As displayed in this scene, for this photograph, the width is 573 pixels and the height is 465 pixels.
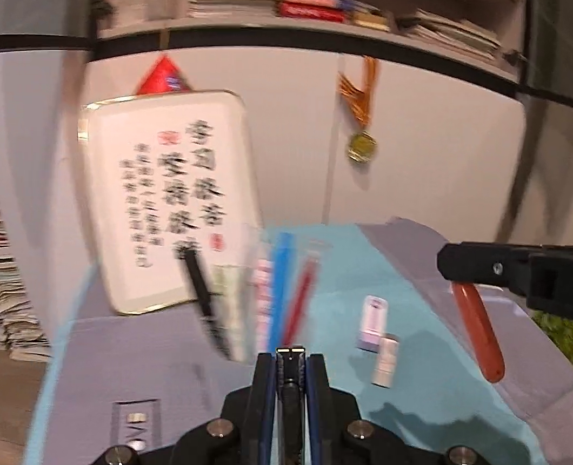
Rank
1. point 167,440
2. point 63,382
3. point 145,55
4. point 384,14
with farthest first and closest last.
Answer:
point 384,14 → point 145,55 → point 63,382 → point 167,440

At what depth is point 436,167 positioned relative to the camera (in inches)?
29.01

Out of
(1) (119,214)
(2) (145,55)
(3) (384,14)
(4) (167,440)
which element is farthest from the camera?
(3) (384,14)

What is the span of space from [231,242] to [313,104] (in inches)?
15.55

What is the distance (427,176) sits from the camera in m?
0.746

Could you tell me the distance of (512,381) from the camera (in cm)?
26.4

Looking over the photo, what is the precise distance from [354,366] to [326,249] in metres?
0.226

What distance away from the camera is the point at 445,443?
208 mm

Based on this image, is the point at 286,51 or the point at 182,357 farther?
the point at 286,51

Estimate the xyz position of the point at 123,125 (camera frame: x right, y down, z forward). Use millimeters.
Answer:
(-181, -125, 327)

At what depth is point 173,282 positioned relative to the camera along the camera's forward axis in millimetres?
352

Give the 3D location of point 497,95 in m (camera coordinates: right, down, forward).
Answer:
(0.523, -0.370, 0.666)

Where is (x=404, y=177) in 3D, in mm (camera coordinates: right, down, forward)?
(273, -134, 741)

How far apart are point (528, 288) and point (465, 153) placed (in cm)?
77.0

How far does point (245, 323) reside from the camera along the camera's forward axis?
0.730 ft

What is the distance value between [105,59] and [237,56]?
10.63 inches

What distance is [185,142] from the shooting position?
0.361 m

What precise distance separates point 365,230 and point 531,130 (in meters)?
0.641

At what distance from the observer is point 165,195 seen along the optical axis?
350mm

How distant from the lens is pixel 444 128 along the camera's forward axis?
69.6cm

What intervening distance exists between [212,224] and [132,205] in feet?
0.308

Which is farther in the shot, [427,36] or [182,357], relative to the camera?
[427,36]
